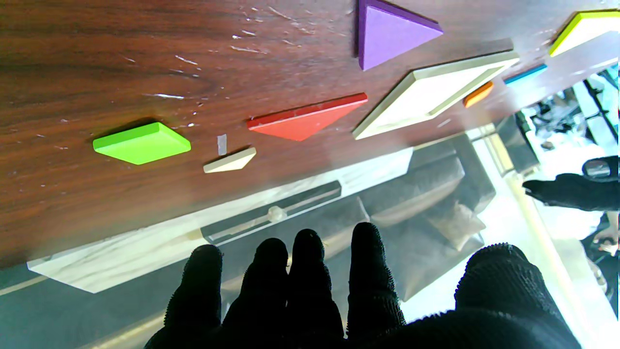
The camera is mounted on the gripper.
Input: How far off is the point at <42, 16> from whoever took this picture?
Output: 100 millimetres
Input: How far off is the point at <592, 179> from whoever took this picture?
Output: 234 millimetres
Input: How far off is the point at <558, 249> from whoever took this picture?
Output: 1011 millimetres
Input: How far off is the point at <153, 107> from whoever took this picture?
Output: 180 millimetres
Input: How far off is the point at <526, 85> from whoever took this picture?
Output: 543 millimetres
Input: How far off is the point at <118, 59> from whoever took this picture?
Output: 133 millimetres
